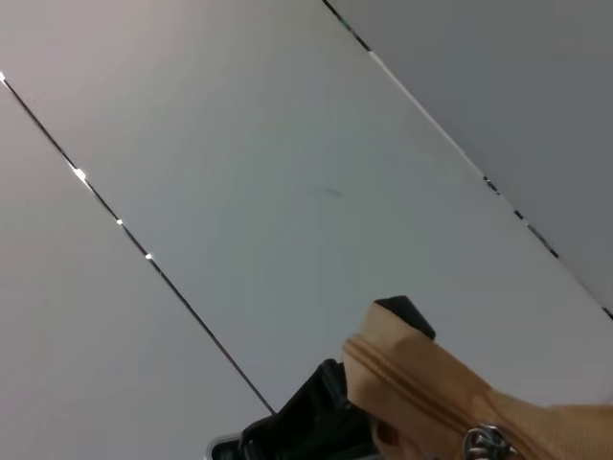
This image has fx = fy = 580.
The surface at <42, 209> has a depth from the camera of 74.6 cm.
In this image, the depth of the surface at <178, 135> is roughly 76.9 cm.
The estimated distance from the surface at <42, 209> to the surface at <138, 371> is 24.0 cm.
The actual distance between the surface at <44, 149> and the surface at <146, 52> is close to 18.5 cm.
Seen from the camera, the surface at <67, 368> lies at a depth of 71.4 cm.
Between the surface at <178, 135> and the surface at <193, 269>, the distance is 18.0 cm.
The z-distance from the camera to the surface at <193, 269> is 74.1 cm.
